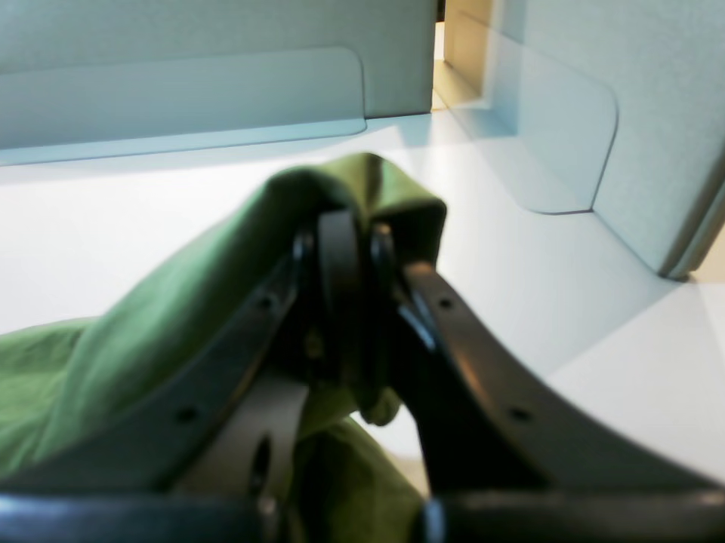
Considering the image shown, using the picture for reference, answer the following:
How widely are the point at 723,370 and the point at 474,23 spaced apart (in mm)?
582

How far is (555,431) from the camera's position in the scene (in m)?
0.054

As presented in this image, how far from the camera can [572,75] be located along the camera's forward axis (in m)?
0.393

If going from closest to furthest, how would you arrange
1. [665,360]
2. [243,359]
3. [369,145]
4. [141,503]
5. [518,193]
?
[141,503]
[243,359]
[665,360]
[518,193]
[369,145]

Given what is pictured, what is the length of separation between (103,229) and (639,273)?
1.573 ft

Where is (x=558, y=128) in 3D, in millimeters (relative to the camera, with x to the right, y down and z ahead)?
(202, -147, 427)

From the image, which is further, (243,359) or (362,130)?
(362,130)

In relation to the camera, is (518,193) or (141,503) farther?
(518,193)

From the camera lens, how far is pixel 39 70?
539 millimetres

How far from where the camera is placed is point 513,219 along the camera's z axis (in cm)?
38.7

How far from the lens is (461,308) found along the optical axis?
0.082 metres

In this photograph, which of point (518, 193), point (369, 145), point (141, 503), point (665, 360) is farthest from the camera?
point (369, 145)

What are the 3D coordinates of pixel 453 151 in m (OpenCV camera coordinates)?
(0.113, -0.149, 0.515)

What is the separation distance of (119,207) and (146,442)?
0.466m

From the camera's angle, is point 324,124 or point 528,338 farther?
point 324,124

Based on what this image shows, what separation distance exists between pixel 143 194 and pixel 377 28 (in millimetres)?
366

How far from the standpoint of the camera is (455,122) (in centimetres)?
59.1

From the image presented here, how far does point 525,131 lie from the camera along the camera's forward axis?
503 millimetres

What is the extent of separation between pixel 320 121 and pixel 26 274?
0.416m

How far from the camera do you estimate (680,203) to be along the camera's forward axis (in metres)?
0.283

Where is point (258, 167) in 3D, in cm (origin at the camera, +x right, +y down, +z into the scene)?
(-13.0, -13.0, 51.8)

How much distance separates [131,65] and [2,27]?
150 mm

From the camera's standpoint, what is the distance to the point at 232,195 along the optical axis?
45.6cm
